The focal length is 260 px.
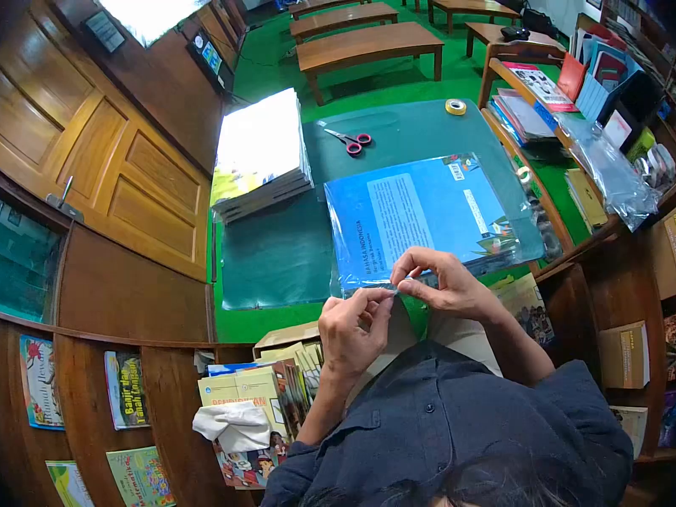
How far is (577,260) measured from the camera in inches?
23.20

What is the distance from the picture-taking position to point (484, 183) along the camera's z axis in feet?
1.31

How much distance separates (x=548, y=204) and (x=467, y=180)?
559 mm

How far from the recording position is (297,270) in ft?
1.46

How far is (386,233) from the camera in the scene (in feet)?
1.36

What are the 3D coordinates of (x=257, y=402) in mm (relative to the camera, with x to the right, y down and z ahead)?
(-175, 325, 481)

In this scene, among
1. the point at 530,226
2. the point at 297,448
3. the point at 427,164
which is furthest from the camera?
the point at 427,164

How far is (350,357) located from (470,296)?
150 millimetres

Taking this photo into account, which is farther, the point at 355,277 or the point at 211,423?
the point at 211,423

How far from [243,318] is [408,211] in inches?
44.08

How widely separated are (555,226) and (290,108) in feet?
2.90

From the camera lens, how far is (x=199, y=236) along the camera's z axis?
1332 millimetres

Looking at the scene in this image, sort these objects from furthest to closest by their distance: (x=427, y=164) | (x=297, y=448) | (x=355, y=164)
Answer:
(x=355, y=164) → (x=427, y=164) → (x=297, y=448)

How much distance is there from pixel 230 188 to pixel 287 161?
0.425 ft

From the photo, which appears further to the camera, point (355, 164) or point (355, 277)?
point (355, 164)

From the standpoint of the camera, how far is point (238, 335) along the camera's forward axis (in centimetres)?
122.8

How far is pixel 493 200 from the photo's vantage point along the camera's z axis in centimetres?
38.3

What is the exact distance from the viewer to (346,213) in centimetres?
44.1

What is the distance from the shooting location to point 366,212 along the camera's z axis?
0.43m

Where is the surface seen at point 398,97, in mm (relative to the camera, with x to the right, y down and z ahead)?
(415, -1078, 1529)

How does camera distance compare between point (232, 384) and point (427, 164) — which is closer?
point (427, 164)

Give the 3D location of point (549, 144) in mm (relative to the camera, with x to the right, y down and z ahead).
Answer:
(839, -435, 705)

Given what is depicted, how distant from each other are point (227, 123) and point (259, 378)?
2.018ft
